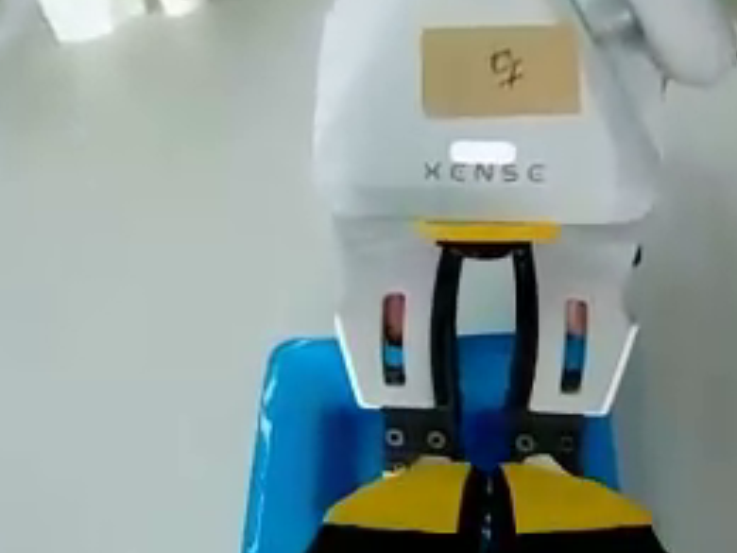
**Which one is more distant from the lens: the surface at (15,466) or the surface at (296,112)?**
The surface at (296,112), I'd say.

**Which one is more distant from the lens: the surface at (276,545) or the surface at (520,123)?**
The surface at (276,545), I'd say.

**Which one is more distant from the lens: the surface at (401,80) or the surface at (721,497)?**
The surface at (721,497), I'd say.

